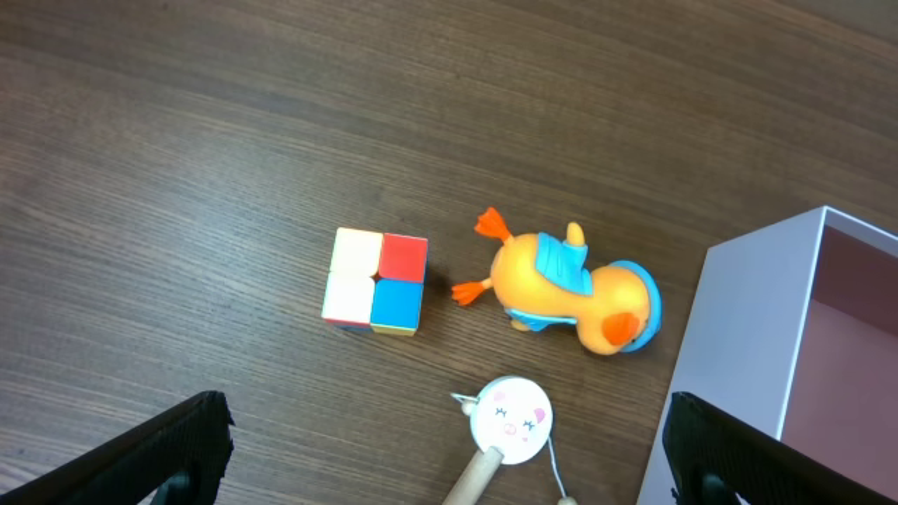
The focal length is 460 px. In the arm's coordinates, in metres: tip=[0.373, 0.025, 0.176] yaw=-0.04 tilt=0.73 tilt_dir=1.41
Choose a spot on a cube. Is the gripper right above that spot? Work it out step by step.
Cube: at (397, 293)
Where the gripper would land: (413, 390)
Error right in the picture ≈ -0.011 m
Error up in the picture ≈ 0.050 m
Picture right, in the arm's axes = (cos(yaw), sin(yaw)) = (cos(-0.04), sin(-0.04)) = (0.999, -0.040)
Picture up, in the arm's axes = (-sin(yaw), cos(yaw)) = (0.040, 0.999)
Move = error right × picture right + error up × picture up = -0.011 × (0.999, -0.040) + 0.050 × (0.040, 0.999) = (-0.009, 0.050) m
New position = tip + move = (0.373, 0.025) + (-0.009, 0.050) = (0.364, 0.075) m
Length of the move = √((-0.009)² + 0.050²) = 0.051 m
Lined up (within 0.02 m)? 0.051 ≥ 0.02, so no
